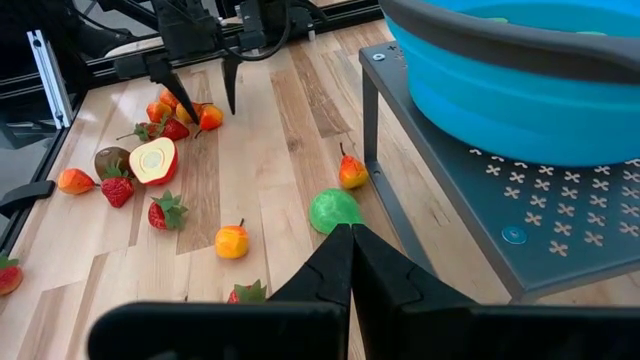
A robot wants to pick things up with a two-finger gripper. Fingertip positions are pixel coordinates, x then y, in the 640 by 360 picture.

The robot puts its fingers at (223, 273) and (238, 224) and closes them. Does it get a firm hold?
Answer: Yes

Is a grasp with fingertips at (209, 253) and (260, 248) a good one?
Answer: Yes

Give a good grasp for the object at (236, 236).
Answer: [[210, 263], [259, 232]]

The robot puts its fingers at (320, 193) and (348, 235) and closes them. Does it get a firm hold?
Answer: Yes

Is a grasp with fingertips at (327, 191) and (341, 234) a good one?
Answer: Yes

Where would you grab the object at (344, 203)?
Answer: [[306, 192], [370, 236]]

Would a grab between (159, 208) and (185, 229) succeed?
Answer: Yes

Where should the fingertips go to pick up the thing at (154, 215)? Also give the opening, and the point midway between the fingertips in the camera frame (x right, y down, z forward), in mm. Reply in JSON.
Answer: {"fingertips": [[138, 247], [203, 192]], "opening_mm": 85, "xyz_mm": [-158, 38, 344]}

